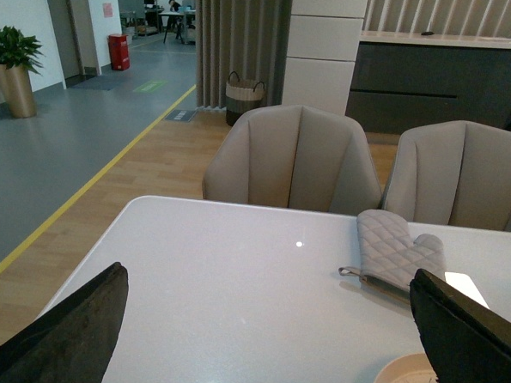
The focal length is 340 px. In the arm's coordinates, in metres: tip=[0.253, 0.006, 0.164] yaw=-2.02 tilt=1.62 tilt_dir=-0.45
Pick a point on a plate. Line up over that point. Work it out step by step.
Plate: pixel (406, 382)
Where the gripper would land: below the image
Gap right in the image ≈ 0.214 m
Gap up in the image ≈ 0.192 m
Image right, in the arm's axes = (cos(yaw), sin(yaw)) = (cos(-2.02), sin(-2.02)) = (-0.434, -0.901)
Image up, in the arm's axes = (-sin(yaw), cos(yaw)) = (0.901, -0.434)
Move = gap right × image right + gap up × image up = 0.214 × (-0.434, -0.901) + 0.192 × (0.901, -0.434) = (0.080, -0.276) m
Target = tip + move = (0.253, 0.006) + (0.080, -0.276) = (0.333, -0.270) m
Distance to move = √(0.080² + (-0.276)²) = 0.287 m
Already lined up (within 0.02 m)? 0.287 ≥ 0.02, so no
